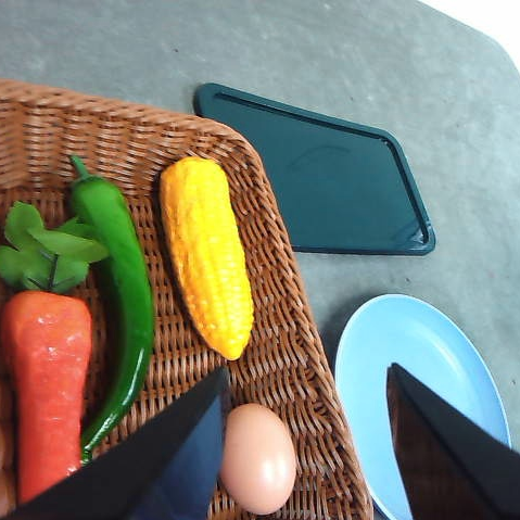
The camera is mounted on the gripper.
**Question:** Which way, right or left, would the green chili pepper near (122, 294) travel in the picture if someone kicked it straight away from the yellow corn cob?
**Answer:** Left

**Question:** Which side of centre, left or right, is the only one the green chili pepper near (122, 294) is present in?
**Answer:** Left

